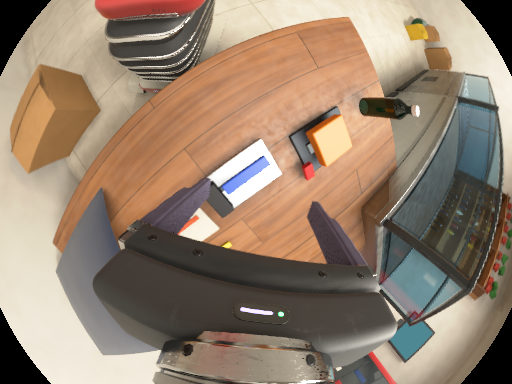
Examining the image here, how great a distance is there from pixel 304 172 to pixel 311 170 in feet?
0.074

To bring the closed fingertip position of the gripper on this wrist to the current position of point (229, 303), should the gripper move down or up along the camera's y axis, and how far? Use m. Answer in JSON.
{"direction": "down", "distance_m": 0.029}

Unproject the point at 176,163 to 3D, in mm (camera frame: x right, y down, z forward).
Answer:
(-199, -71, 388)

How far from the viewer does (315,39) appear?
34.1cm

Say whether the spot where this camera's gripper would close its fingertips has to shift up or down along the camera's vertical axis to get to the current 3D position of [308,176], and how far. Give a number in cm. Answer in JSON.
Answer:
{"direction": "up", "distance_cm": 5.3}

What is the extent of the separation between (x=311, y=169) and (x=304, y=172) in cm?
2.3

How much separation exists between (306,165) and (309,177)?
0.046 meters

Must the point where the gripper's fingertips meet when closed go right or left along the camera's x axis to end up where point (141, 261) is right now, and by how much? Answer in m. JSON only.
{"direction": "left", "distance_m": 0.051}

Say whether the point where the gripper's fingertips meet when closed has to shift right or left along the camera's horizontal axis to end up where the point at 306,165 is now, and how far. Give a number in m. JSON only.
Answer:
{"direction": "right", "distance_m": 0.135}

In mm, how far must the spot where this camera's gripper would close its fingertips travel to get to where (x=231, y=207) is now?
226

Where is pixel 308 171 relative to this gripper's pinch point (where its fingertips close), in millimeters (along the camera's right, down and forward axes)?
(144, -66, 255)

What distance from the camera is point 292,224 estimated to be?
22.35 inches

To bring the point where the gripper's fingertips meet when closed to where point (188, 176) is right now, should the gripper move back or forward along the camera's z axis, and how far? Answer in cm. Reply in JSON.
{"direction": "forward", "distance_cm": 20.2}

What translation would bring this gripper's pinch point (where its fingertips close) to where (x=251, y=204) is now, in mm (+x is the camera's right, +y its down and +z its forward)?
(-19, 28, 284)

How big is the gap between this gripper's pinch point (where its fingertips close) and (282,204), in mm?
326

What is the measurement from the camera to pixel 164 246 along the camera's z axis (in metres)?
0.065

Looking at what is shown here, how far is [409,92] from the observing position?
1.107 meters

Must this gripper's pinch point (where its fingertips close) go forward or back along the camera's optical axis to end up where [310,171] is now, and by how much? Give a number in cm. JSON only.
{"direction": "forward", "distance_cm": 25.9}

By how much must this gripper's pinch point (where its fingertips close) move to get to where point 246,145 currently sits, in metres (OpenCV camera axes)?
(-0.030, -0.127, 0.215)

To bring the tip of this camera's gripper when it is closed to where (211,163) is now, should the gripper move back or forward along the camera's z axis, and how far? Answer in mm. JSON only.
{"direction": "forward", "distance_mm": 207}
